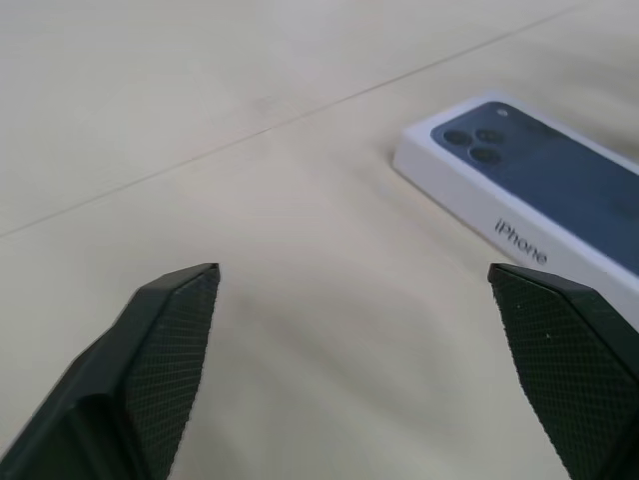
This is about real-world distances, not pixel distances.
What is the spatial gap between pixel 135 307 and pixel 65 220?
6.11 inches

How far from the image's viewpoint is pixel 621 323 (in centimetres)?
6.7

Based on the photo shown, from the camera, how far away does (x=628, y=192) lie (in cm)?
20.0

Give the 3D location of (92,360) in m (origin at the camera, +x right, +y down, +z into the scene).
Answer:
(-0.035, 0.018, 0.060)

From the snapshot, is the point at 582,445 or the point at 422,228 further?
the point at 422,228

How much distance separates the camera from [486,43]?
1.176 ft

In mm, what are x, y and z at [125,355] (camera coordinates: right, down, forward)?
(-30, 17, 60)

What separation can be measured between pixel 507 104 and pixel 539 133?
31 mm

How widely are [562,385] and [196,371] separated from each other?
0.239 feet

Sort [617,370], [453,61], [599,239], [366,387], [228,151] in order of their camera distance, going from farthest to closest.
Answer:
[453,61] > [228,151] > [599,239] > [366,387] > [617,370]

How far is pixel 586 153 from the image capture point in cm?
22.0

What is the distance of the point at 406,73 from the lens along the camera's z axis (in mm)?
311

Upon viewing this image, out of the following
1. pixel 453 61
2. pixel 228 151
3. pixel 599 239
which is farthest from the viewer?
pixel 453 61

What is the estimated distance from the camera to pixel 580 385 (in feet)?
0.223

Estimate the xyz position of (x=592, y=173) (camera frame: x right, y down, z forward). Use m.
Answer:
(0.147, -0.038, 0.209)

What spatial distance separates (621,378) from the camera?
0.197ft

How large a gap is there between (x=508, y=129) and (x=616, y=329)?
0.193 m

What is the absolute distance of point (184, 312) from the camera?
7.7 cm

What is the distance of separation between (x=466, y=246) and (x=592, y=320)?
0.463ft

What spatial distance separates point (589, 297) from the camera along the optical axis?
7.3 cm

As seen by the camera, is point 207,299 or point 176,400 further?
point 207,299

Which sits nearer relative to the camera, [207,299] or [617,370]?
[617,370]
